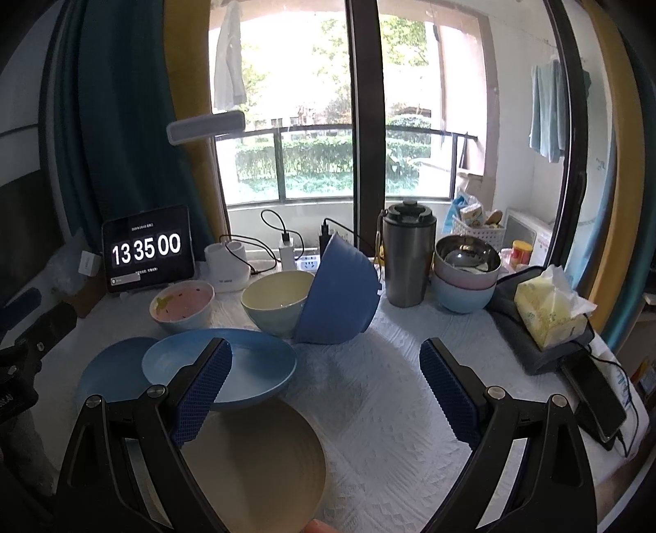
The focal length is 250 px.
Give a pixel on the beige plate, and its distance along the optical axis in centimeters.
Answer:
[249,459], 19.9 centimeters

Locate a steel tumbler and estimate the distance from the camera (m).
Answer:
[408, 256], 0.372 m

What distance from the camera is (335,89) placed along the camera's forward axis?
54.22 inches

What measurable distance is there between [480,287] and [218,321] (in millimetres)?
428

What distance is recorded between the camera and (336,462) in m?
0.200

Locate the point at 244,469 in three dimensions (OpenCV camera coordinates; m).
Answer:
(-0.082, 0.207, 0.188)

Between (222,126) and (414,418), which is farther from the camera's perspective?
(222,126)

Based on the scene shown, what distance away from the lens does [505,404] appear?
5.8cm

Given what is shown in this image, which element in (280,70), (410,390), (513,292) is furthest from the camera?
(280,70)

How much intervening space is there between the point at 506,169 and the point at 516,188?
0.746ft

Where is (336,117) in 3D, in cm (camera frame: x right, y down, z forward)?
(9.2, -114.9, 169.2)

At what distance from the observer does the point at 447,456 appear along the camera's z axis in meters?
0.183

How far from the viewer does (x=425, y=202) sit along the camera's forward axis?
2.051 metres

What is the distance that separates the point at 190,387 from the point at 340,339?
25.2 cm

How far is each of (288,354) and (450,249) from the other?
1.032 feet

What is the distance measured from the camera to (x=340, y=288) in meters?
0.281

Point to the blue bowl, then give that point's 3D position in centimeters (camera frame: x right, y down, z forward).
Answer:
(340, 295), at (1.7, 3.1, 28.1)

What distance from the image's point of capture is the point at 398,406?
0.254 m

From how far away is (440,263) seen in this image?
0.358 metres

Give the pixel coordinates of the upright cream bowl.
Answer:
[277, 301]

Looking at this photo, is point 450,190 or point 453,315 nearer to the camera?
point 453,315
